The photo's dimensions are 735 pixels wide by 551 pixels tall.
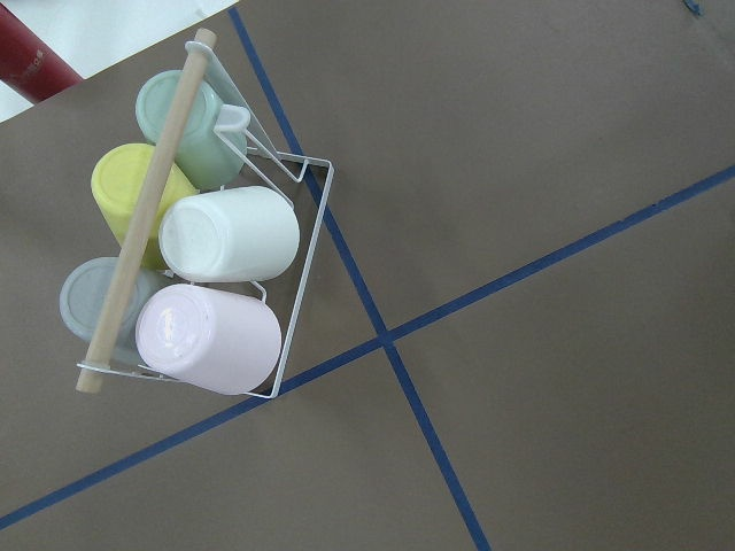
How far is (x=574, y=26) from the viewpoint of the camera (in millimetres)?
522

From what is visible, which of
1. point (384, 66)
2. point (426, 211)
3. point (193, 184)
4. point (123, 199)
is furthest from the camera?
point (384, 66)

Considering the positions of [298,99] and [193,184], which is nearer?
[193,184]

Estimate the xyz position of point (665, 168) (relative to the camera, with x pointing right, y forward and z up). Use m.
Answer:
(0.268, 0.480, 0.100)

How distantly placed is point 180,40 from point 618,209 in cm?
48.4

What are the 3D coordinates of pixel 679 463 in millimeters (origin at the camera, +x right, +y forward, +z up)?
(250, 427, -148)

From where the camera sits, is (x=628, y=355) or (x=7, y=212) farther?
(x=7, y=212)

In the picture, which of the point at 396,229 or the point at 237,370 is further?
the point at 396,229

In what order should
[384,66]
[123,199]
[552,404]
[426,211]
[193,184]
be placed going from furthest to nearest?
[384,66]
[426,211]
[552,404]
[193,184]
[123,199]

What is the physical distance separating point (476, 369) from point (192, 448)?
10.39 inches

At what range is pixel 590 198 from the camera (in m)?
0.48

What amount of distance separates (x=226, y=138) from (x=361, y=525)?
1.081 ft

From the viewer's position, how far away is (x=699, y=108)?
0.49m

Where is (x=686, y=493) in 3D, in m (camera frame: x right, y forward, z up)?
(0.252, 0.422, -0.170)

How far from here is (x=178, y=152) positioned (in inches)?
15.07

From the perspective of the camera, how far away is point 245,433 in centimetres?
47.9

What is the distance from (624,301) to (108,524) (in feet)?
1.63

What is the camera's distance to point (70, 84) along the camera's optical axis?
642 millimetres

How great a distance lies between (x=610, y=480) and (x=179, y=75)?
1.486 feet

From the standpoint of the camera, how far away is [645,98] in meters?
0.50

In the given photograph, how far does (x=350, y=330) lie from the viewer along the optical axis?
487 mm

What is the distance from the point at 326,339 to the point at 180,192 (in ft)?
0.61

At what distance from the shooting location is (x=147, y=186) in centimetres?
34.9
